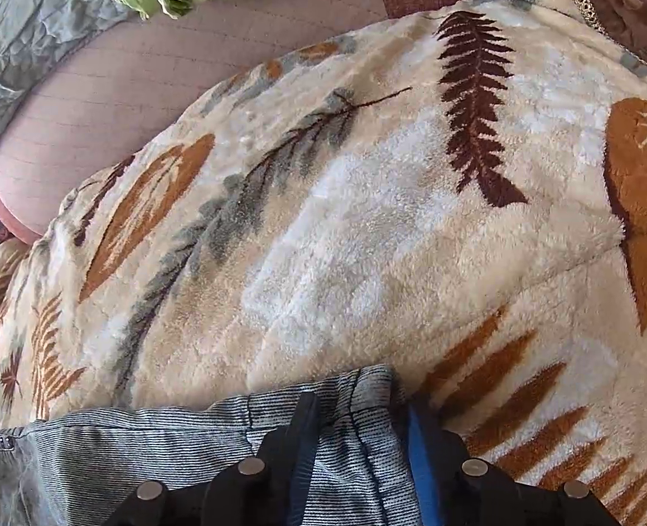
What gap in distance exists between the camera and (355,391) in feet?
0.379

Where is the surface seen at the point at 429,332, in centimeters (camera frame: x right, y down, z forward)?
(4.1, 2.6, 12.5)

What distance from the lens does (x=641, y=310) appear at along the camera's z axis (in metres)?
0.093

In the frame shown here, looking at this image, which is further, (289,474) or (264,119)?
(264,119)

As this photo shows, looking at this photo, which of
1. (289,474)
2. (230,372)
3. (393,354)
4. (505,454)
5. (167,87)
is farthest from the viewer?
(167,87)

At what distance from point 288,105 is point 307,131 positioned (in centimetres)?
5.8

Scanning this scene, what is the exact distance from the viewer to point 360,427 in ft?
0.353

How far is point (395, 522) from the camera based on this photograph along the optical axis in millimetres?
91

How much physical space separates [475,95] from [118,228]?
0.295 metres

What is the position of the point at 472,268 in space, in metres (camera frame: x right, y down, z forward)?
(0.059, 0.001, 0.129)

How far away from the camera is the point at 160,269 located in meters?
0.208

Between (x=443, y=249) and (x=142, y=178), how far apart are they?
11.33 inches

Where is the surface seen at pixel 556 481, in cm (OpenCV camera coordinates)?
(8.1, 7.5, 8.2)

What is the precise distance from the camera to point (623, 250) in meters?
0.105

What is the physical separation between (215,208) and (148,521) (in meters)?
0.183

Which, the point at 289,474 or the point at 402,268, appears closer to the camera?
the point at 289,474

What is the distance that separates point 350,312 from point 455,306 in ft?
0.140

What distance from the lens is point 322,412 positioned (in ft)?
0.377

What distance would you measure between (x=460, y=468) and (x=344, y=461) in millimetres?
50

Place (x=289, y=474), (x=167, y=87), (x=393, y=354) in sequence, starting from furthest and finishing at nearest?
1. (x=167, y=87)
2. (x=393, y=354)
3. (x=289, y=474)

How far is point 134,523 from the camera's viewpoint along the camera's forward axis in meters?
0.050

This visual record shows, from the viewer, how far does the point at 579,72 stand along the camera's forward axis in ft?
0.513
